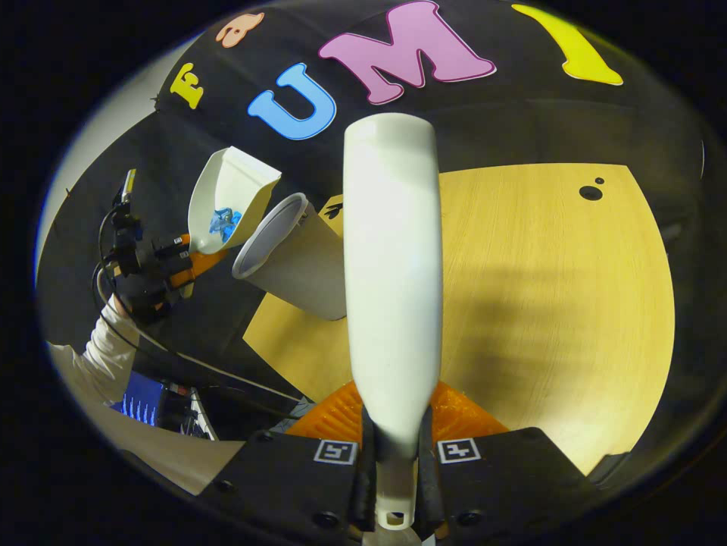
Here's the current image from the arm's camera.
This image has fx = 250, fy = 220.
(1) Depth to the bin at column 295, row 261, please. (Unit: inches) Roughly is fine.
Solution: Approximately 16 inches.
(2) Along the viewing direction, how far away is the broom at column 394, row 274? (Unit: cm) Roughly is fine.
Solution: Depth: 8 centimetres.
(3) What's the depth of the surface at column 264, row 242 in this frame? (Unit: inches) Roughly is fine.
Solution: The surface at column 264, row 242 sits about 21 inches away.
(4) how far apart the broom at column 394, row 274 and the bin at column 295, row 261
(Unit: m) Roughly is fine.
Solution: Roughly 0.34 metres.
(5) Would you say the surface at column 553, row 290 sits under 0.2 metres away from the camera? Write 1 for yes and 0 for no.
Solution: 0
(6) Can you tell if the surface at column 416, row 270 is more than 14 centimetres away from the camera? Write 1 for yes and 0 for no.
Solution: 0
